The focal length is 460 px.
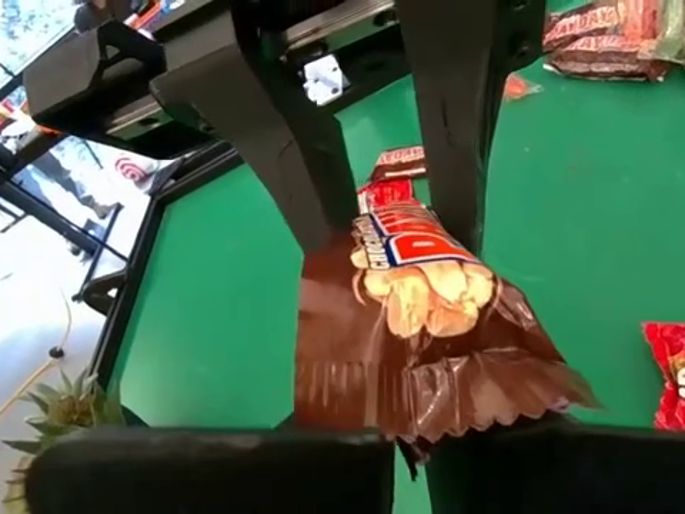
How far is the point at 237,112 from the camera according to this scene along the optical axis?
115 millimetres

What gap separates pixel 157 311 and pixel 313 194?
1.571ft

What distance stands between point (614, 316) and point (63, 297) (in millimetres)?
3084

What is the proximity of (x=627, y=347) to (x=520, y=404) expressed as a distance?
0.24 meters

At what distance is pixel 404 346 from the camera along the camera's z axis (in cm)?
7.3

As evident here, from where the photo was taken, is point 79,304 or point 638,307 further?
point 79,304

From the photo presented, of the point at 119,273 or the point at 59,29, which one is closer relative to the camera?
the point at 119,273

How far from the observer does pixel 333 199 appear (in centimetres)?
11.8

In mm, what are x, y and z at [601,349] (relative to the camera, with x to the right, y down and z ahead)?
(150, 53, 265)

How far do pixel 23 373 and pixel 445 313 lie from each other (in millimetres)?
3034

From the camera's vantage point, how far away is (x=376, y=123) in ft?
1.73

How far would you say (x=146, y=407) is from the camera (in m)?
0.45

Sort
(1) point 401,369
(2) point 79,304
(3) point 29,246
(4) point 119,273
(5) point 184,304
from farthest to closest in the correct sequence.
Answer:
1. (3) point 29,246
2. (2) point 79,304
3. (4) point 119,273
4. (5) point 184,304
5. (1) point 401,369

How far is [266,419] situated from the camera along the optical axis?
0.36 m

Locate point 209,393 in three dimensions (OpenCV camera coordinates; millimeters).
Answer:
(-121, 123, 415)

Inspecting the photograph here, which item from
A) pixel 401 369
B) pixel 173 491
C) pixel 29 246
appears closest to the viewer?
pixel 173 491

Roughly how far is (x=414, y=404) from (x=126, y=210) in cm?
332.3

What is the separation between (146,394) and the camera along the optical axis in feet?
1.51

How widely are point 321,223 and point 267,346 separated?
31.3 cm

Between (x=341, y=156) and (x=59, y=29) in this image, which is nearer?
(x=341, y=156)

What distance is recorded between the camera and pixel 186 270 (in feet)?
1.83

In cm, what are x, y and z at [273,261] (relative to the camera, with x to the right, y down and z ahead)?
(-7.1, 0.5, 47.7)

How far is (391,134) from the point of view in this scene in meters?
0.50
